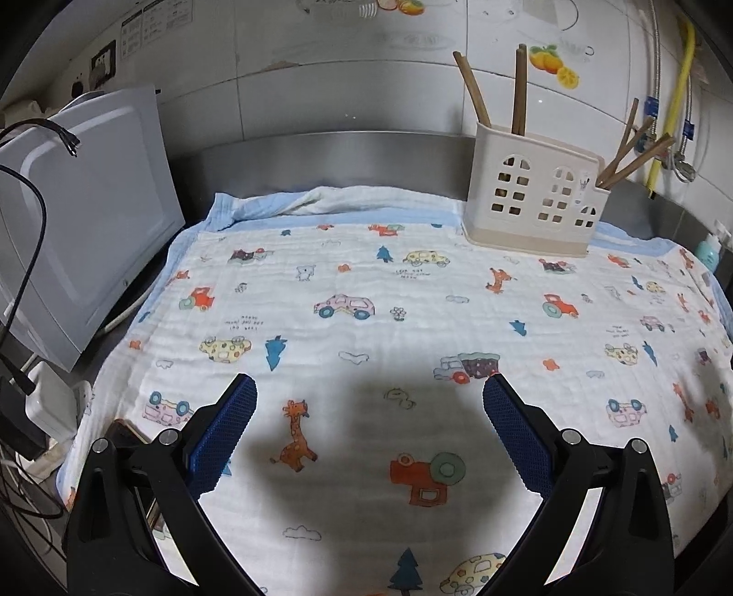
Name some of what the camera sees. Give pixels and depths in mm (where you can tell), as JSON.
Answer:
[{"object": "white cartoon-print cloth", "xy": [366, 321], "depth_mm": 233}, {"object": "steel backsplash", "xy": [330, 160], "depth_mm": 362}, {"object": "charger", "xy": [50, 404]}, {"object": "white appliance", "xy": [87, 220]}, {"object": "cream plastic utensil holder", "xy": [531, 201], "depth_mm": 275}]

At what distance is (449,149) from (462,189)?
65 mm

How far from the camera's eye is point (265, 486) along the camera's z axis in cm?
13.1

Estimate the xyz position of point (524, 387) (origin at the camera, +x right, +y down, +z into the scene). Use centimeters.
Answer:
(11.5, 6.8, 18.1)

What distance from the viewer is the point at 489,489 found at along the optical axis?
0.13 m

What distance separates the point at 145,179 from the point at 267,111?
0.20 meters

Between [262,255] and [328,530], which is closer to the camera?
[328,530]

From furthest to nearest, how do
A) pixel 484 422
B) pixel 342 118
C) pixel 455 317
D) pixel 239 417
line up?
pixel 342 118 > pixel 455 317 > pixel 484 422 > pixel 239 417

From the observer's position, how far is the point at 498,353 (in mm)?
206

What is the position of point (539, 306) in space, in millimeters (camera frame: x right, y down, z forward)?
(168, 9, 245)

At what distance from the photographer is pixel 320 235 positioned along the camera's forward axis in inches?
13.30

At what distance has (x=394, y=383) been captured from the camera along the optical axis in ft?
0.62

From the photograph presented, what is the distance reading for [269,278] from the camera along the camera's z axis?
0.28 meters

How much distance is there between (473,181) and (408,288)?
16.5 cm

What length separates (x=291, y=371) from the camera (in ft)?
0.64

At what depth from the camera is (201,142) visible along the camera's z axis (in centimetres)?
35.2

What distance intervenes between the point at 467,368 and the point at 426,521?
0.375 ft

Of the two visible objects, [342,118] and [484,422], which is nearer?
[484,422]
